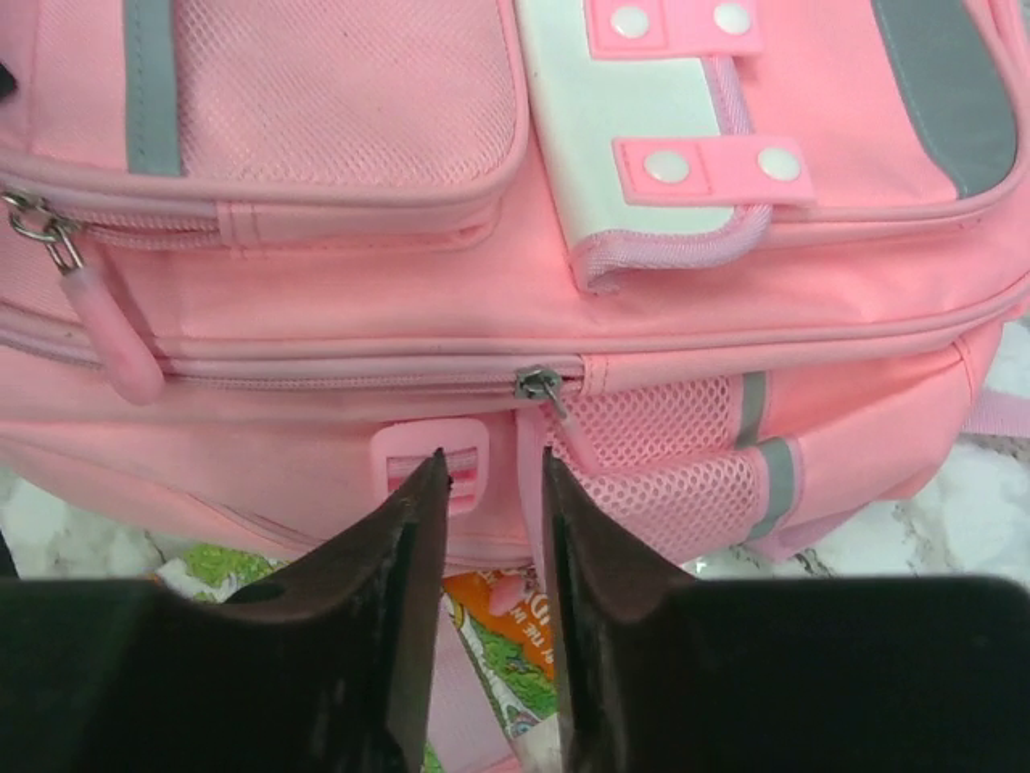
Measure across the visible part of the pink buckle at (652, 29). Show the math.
Physical span ~ 5.7 cm
Edge pixels: (588, 29), (758, 29)
Apparent span = 758 - 588 = 170 px
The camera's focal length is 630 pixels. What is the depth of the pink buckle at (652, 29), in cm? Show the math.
Distance from the camera = focal length * physical span / apparent span = 630 * 5.7 / 170 = 21.1 cm
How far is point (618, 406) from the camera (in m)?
0.193
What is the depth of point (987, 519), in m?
0.263
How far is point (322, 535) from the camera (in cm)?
19.3
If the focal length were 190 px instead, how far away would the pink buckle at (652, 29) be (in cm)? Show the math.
Distance from the camera = focal length * physical span / apparent span = 190 * 5.7 / 170 = 6.4 cm
